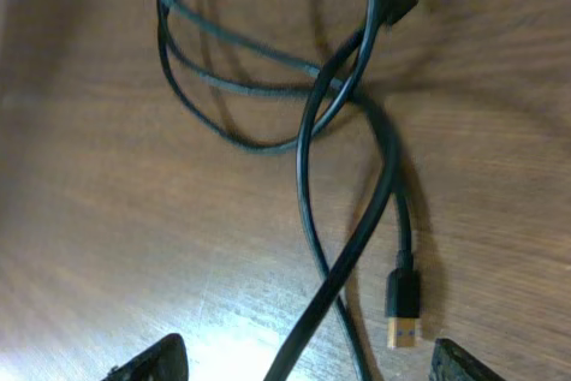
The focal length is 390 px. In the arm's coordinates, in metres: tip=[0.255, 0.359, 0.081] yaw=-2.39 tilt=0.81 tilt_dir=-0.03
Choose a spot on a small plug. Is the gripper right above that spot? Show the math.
Small plug: at (404, 293)
Where the gripper would land: (438, 316)
Gap right in the image: about -0.012 m
Gap up in the image: about 0.010 m
Image right, in the arm's axes = (cos(yaw), sin(yaw)) = (cos(-2.39), sin(-2.39)) = (-0.731, -0.683)
Image up, in the arm's axes = (-sin(yaw), cos(yaw)) = (0.683, -0.731)
Move = gap right * image right + gap up * image up = -0.012 * (-0.731, -0.683) + 0.010 * (0.683, -0.731) = (0.016, 0.001) m
New position = tip + move = (0.255, 0.359) + (0.016, 0.001) = (0.271, 0.360) m
Distance to move = sqrt(0.016^2 + 0.001^2) = 0.016 m
Lined up (within 0.02 m)? 0.016 < 0.02, so yes
